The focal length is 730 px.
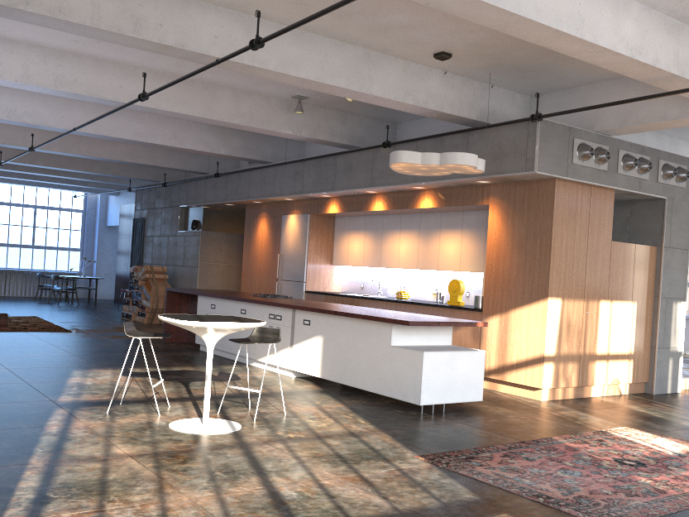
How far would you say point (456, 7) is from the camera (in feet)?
18.2

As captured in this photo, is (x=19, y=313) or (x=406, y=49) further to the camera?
(x=19, y=313)

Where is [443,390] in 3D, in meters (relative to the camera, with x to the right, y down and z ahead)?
(1.04, 1.38, 7.61)

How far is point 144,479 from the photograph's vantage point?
473 centimetres

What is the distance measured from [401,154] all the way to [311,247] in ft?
18.4

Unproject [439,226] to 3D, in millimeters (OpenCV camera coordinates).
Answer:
(1470, -497, 11300)

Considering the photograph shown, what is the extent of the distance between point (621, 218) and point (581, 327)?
2273 millimetres

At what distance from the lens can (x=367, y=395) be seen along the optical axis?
27.8 feet

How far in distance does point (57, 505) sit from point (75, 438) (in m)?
1.63

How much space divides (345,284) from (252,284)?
2.32 metres

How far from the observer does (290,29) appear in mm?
5852

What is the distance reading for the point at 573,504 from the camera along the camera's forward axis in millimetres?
4693

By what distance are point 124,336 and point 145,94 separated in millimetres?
6228

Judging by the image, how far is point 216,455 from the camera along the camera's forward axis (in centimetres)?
543

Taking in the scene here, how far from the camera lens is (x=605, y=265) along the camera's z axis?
30.9ft

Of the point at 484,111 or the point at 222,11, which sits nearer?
the point at 222,11

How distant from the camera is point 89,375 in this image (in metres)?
8.75

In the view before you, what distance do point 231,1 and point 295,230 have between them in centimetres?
675

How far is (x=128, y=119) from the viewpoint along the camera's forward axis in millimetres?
12698

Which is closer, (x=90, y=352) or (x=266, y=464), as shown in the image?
(x=266, y=464)

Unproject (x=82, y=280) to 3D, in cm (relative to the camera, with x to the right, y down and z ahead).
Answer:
(-892, 74, 2511)

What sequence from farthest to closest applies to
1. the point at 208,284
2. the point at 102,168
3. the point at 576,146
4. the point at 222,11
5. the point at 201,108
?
1. the point at 102,168
2. the point at 208,284
3. the point at 201,108
4. the point at 576,146
5. the point at 222,11

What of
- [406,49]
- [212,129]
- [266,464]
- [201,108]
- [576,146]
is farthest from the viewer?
[212,129]
